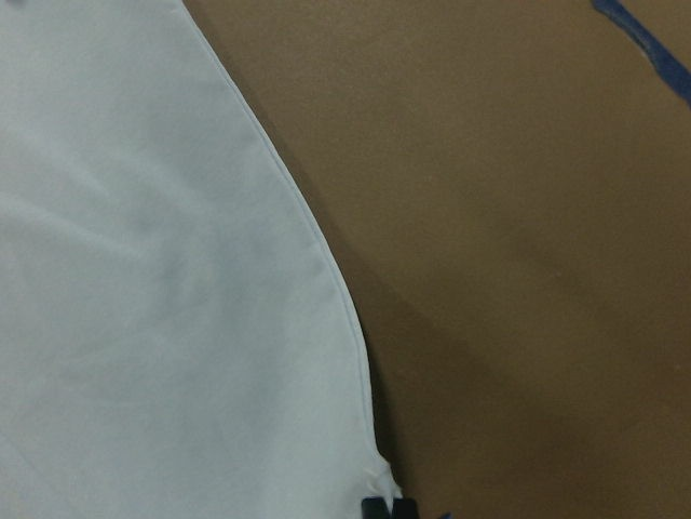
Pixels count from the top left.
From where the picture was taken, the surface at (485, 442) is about 8 inches away.
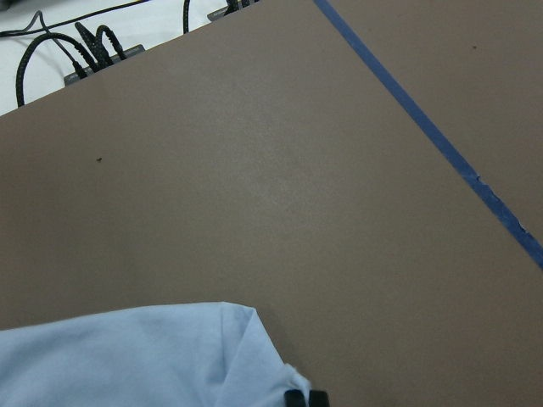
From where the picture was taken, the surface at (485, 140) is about 11 inches away.
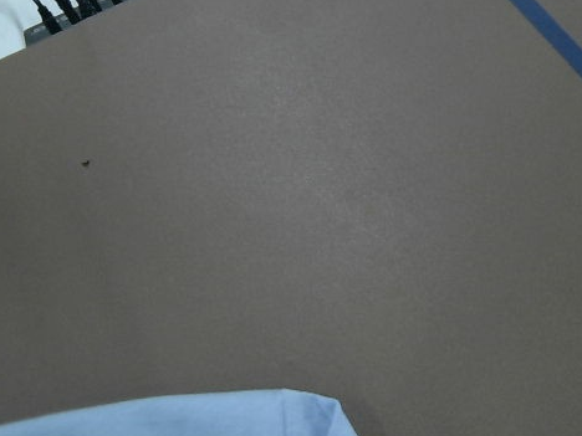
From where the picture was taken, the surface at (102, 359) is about 9 inches away.
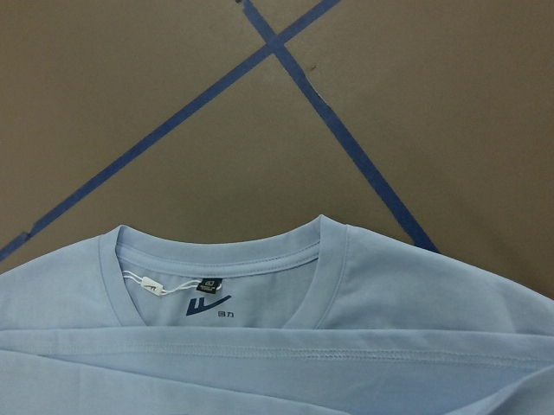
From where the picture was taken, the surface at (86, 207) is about 13 inches away.
